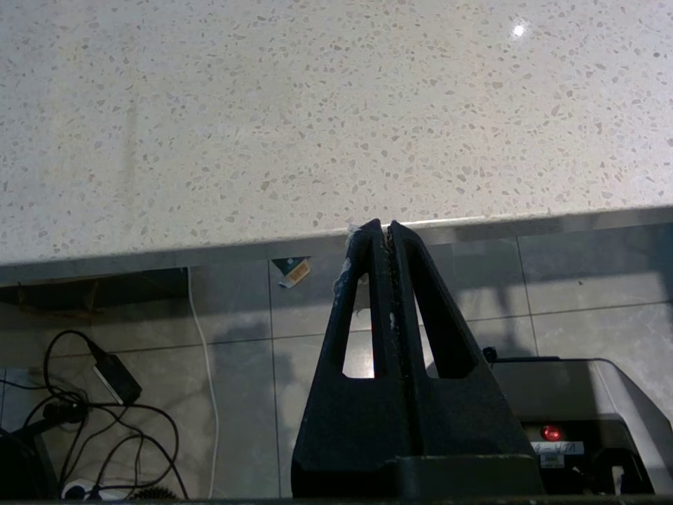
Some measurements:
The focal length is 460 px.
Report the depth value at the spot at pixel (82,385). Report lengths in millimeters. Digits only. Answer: 1057
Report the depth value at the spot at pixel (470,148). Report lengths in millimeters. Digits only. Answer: 249
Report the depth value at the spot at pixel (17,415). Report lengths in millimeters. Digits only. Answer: 1030
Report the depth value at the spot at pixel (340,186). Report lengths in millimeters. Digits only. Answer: 245
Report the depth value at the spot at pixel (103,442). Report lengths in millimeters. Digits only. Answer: 1024
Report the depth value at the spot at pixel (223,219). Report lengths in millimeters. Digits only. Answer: 243
